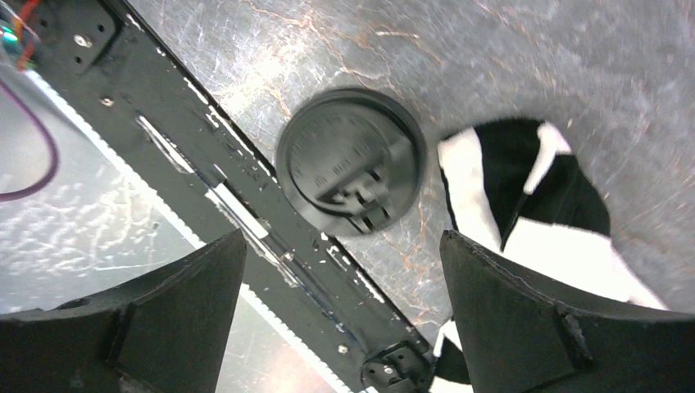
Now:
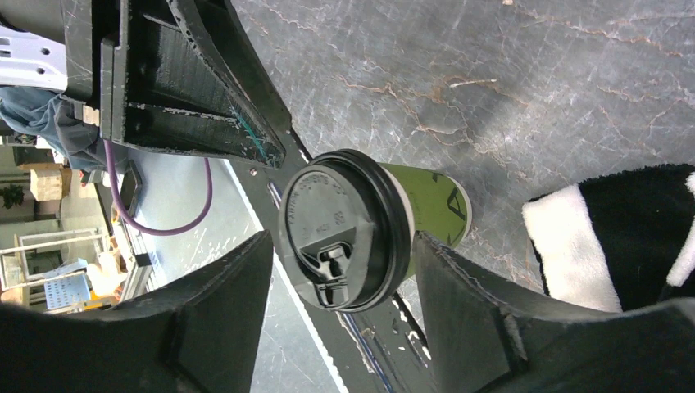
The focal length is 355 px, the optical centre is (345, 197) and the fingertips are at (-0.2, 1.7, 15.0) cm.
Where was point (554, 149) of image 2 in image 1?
[457, 99]
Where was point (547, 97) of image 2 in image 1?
[456, 58]
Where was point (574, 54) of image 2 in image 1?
[478, 27]
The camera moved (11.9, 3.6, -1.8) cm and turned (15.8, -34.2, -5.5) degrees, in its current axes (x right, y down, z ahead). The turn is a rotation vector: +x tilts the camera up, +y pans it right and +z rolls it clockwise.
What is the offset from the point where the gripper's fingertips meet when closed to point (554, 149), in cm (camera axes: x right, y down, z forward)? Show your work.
Same point in image 1: (457, 99)
Lens distortion: small
With the camera's turn undone = (457, 99) rotated by (-15.8, 34.2, 5.5) degrees = (790, 208)
Shift in x = 790 − 554 = 236 px
Pixels from centre = 790 − 345 = 445 px
Depth = (focal length × move right − pixels from centre × move ahead) ÷ shift = (355 × 11.9 − 445 × (-1.8)) ÷ 236 = (4224.5 − (-801)) ÷ 236 = 5025.5 ÷ 236 = 21.3 cm
Right of the camera = (x − centre x) × depth ÷ focal length = (554 − 345) × 21.3 ÷ 355 = 12.5 cm
Down from the camera = (y − centre y) × depth ÷ focal length = (149 − 197) × 21.3 ÷ 355 = -2.9 cm
Offset = (right, down, depth) − fingertips = (12.5, -2.9, 21.3) − (-0.2, 1.7, 15.0) = (12.7, -4.6, 6.3) cm
If I closed now, would that point be between the fingertips? no
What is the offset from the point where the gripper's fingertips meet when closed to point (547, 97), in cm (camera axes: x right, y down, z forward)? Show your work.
Same point in image 1: (456, 58)
Lens distortion: small
With the camera's turn undone = (456, 58) rotated by (-15.8, 34.2, 5.5) degrees = (781, 152)
Shift in x = 781 − 547 = 234 px
Pixels from centre = 781 − 345 = 436 px
Depth = (focal length × move right − pixels from centre × move ahead) ÷ shift = (355 × 11.9 − 436 × (-1.8)) ÷ 234 = (4224.5 − (-784.8)) ÷ 234 = 5009.3 ÷ 234 = 21.4 cm
Right of the camera = (x − centre x) × depth ÷ focal length = (547 − 345) × 21.4 ÷ 355 = 12.2 cm
Down from the camera = (y − centre y) × depth ÷ focal length = (97 − 197) × 21.4 ÷ 355 = -6.0 cm
Offset = (right, down, depth) − fingertips = (12.2, -6.0, 21.4) − (-0.2, 1.7, 15.0) = (12.4, -7.7, 6.4) cm
If I closed now, would that point be between the fingertips? no
